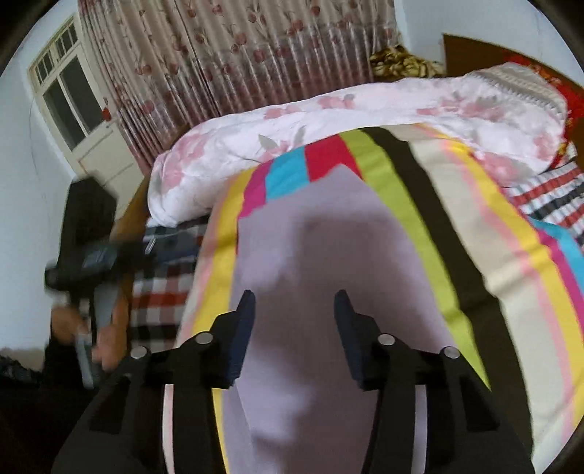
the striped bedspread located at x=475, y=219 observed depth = 7.9 inches
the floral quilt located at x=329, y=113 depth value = 21.8 inches
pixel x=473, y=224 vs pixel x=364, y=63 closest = Pixel x=473, y=224
